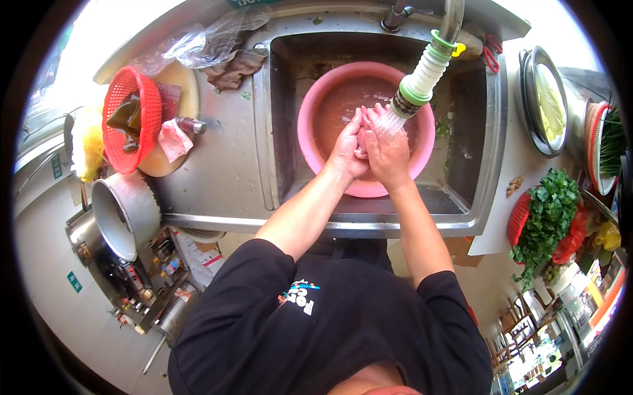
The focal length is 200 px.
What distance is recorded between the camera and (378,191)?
54.0 cm

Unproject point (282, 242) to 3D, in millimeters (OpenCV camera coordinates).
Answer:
(-68, 67, 334)

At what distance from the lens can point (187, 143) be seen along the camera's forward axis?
0.378m

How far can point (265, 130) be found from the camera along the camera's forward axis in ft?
1.304

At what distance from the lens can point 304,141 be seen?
0.492 m

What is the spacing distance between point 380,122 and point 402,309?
0.298 meters

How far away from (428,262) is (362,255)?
245 millimetres

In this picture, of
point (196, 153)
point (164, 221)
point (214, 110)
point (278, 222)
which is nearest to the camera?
point (278, 222)

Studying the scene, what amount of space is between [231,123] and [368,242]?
0.517m

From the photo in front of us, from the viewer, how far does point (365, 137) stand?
0.351 metres

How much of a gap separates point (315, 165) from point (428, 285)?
1.267 feet

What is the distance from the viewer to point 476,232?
0.457 meters

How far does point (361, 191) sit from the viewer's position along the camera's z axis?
551 mm

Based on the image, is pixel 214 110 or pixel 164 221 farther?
pixel 164 221

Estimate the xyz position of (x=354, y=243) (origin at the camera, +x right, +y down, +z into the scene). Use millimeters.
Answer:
(97, 123, 605)

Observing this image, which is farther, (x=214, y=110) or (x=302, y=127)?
(x=302, y=127)

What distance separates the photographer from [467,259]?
1.241 m

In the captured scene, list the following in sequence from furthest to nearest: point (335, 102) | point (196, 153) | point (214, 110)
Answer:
point (335, 102) → point (196, 153) → point (214, 110)

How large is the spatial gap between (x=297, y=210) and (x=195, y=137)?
0.322 metres

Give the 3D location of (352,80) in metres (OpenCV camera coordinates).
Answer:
(0.075, -0.316, 0.452)

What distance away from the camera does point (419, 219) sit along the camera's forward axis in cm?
34.3

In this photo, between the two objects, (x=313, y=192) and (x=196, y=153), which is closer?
(x=313, y=192)

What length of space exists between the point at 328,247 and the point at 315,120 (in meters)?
0.352
